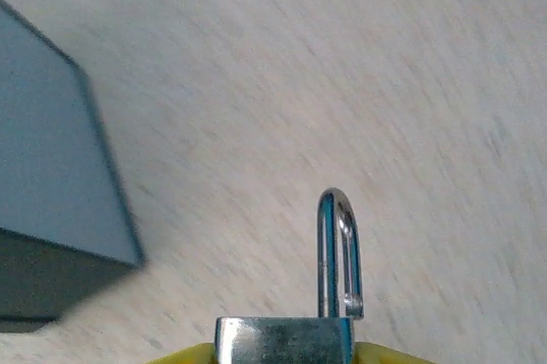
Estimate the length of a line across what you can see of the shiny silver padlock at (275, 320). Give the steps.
Real size ≈ 2.9 cm
Endpoints: (218, 320), (352, 322)
Size in the image = √((352 − 218)² + (322 − 320)²) = 134 px
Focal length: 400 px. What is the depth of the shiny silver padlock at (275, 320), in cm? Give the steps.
Depth = focal length × real size ÷ size in the image = 400 × 2.9 ÷ 134 = 8.7 cm
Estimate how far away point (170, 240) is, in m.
0.23
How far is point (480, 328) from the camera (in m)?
0.17
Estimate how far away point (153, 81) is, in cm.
26.5
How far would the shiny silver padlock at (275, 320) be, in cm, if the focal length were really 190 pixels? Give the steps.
Depth = focal length × real size ÷ size in the image = 190 × 2.9 ÷ 134 = 4.1 cm
